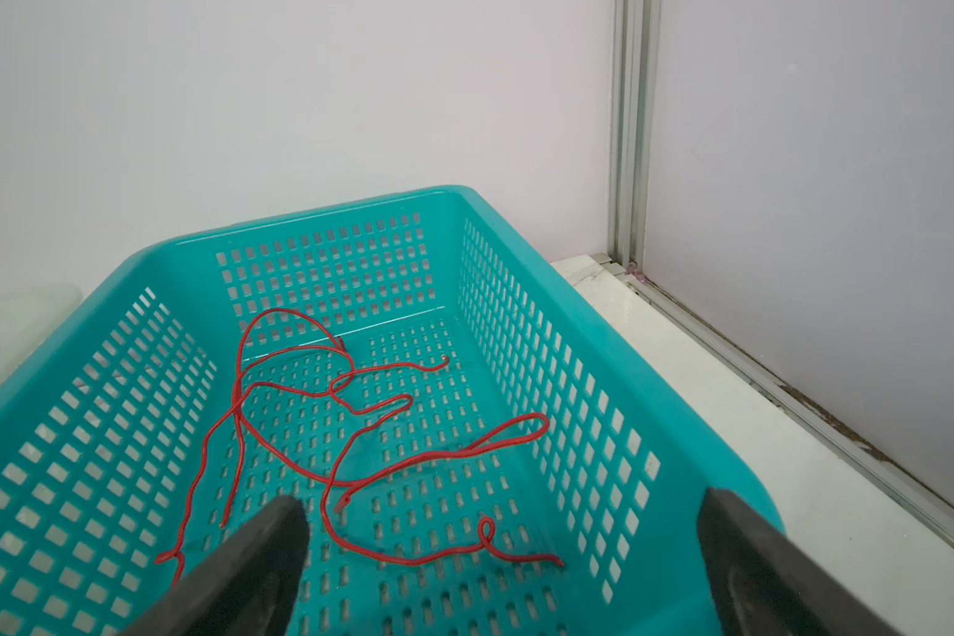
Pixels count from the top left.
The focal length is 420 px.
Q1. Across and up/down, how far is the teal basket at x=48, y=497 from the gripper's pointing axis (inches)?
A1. Left by 7.2 inches, then down by 2.6 inches.

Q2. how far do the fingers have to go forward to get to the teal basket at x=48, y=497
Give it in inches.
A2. Around 2.2 inches.

